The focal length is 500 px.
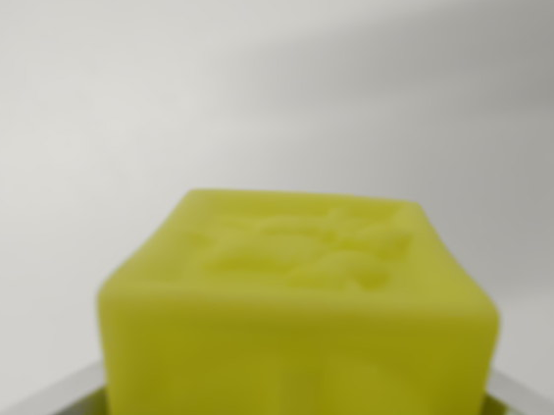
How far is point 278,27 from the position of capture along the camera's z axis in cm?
32.4

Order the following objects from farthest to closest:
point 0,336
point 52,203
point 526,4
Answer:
point 0,336
point 52,203
point 526,4

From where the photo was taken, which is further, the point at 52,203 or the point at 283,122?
the point at 52,203

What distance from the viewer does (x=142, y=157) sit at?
355 mm

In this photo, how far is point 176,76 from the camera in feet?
1.105

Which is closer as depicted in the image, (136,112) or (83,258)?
(136,112)

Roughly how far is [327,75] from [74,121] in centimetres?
17.7

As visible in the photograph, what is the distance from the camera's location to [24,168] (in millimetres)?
361

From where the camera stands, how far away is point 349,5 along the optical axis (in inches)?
12.50

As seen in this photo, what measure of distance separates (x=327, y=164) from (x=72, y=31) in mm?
190

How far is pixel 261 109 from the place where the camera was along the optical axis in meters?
0.340

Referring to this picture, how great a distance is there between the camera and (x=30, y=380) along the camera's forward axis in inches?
16.22

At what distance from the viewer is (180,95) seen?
0.341m

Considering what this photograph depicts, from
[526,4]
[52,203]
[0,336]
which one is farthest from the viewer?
[0,336]

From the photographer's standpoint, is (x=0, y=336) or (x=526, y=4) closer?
(x=526, y=4)

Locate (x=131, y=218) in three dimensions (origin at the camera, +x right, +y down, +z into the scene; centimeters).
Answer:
(-10.6, 0.8, 36.8)

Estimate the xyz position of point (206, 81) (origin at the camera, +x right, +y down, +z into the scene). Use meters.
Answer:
(-0.047, -0.085, 0.337)

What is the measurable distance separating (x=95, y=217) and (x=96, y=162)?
4.1cm

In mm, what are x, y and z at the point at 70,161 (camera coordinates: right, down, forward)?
(-145, -33, 358)

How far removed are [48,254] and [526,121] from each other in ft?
1.164

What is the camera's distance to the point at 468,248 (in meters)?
0.362

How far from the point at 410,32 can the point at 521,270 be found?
0.629ft

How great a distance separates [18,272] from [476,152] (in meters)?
0.346
